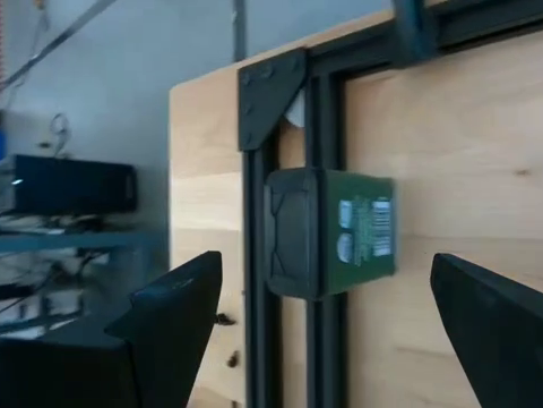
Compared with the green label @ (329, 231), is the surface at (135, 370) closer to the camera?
yes
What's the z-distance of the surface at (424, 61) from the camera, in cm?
18.4
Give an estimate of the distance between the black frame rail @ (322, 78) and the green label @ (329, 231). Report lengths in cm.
11.5
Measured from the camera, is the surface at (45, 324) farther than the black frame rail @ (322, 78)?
yes
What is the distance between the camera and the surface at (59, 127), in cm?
222.1
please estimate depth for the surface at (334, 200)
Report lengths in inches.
6.4
